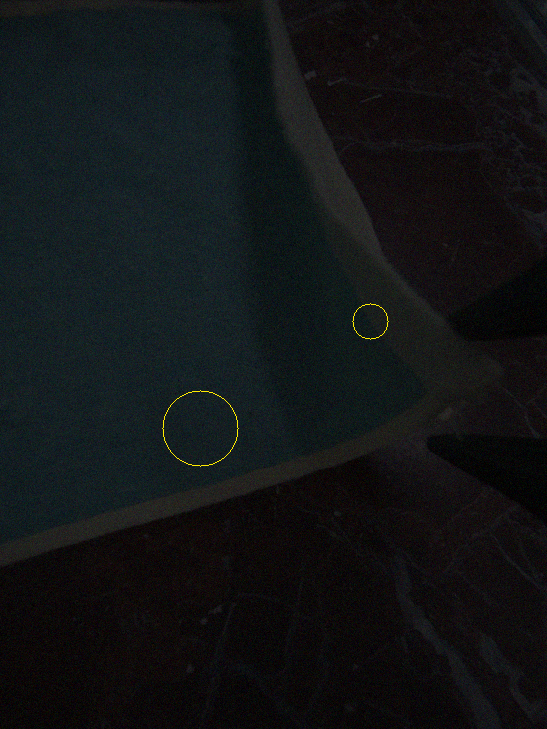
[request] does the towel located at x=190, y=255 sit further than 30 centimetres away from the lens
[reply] no
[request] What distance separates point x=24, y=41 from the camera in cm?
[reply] around 16.3 centimetres
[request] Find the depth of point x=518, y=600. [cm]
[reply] around 12.4 centimetres
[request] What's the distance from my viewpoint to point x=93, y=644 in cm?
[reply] around 10.3 centimetres
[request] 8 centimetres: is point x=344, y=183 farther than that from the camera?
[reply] yes
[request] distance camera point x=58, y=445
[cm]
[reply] around 11.5 centimetres
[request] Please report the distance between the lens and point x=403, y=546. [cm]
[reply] around 12.5 centimetres
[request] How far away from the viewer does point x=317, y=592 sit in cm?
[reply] around 11.6 centimetres
